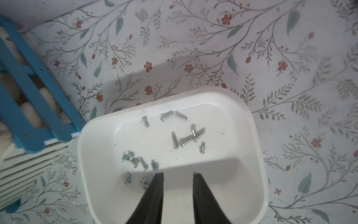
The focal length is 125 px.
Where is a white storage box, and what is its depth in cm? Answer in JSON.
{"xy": [258, 154], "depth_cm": 13.7}
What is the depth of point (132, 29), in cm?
23.1
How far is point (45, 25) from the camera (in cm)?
27.3
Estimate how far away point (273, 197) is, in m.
0.195
